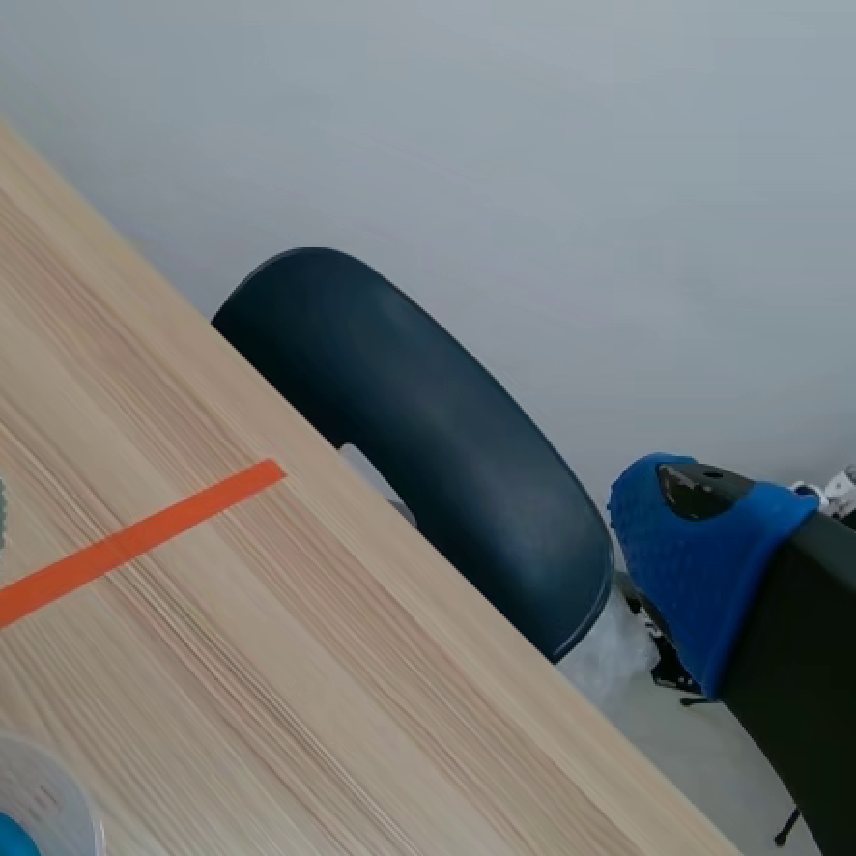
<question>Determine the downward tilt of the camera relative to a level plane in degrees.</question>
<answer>Around 32 deg.</answer>
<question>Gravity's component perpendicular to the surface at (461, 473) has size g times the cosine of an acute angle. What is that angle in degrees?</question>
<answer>Around 58 deg.</answer>
